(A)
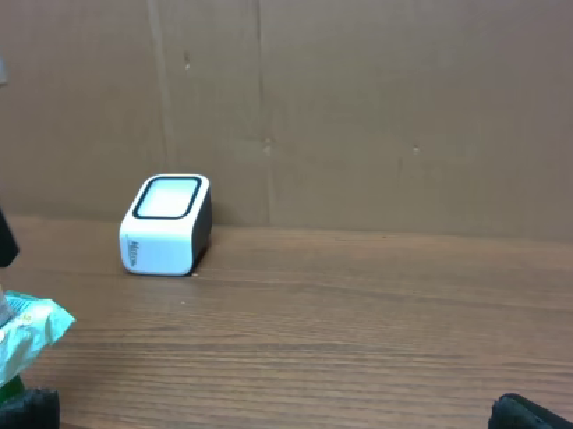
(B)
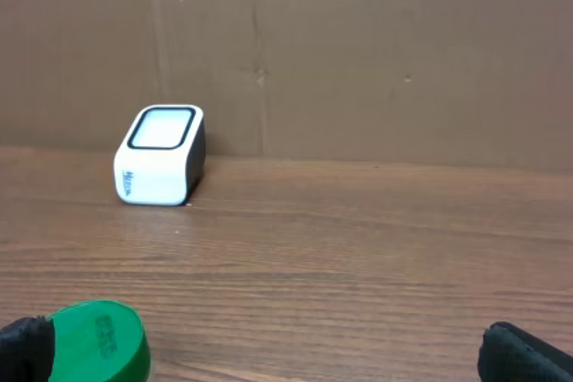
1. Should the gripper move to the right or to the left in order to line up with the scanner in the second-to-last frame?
Left
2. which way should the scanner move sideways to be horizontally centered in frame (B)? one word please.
Right
